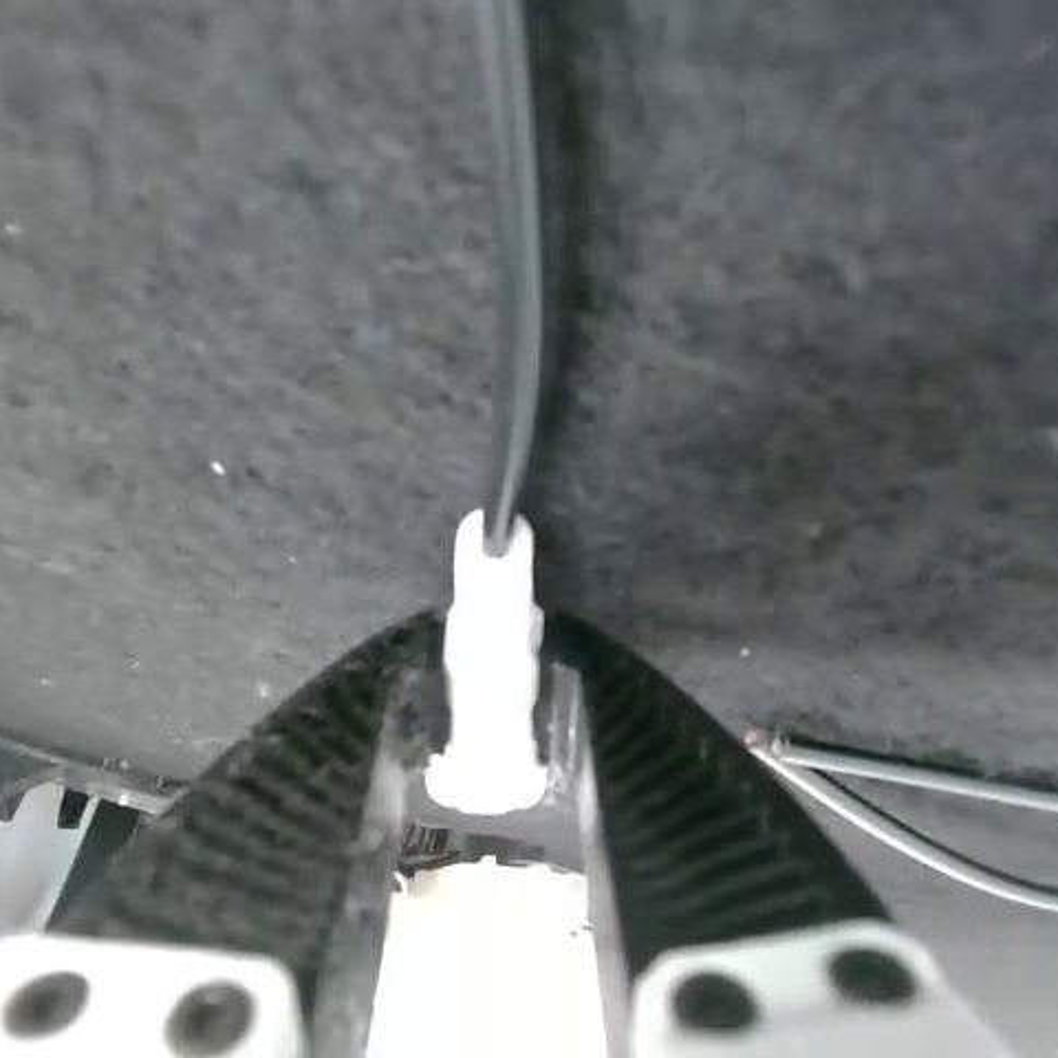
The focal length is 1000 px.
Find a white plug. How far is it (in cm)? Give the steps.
Location: (486, 772)
Opposite edges: (444, 663), (538, 663)
Apparent size = 538 - 444 = 94 px
Real size ≈ 1.1 cm
Depth = focal length × real size / apparent size = 1000 × 1.1 / 94 = 11.7 cm
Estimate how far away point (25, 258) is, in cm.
8.3
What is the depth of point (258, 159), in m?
0.068
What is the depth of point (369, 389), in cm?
9.0
